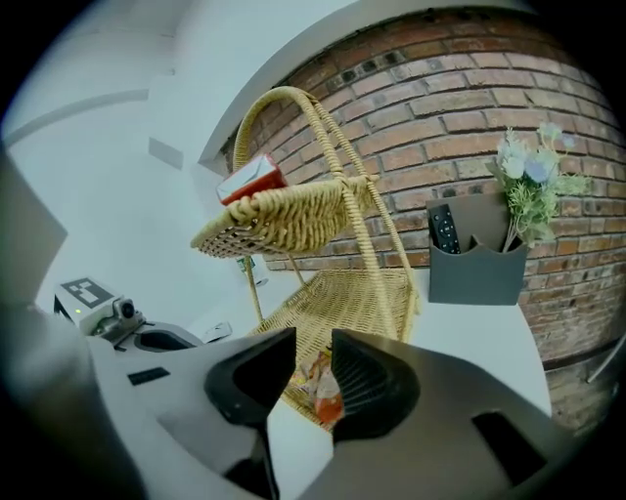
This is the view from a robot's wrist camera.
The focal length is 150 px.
Which sits in front relative to the camera, the bar @ (251, 179) or the orange snack packet @ (321, 386)? Format: JSON
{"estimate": "bar"}

i need the depth for the spot at (293, 210)
(in meters) Format: JSON
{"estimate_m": 0.062}

Depth to the spot at (418, 189), please. (in meters) Format: JSON
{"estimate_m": 0.327}

For this image, determine the depth of the spot at (383, 294). (in meters) Format: JSON
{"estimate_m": 0.093}

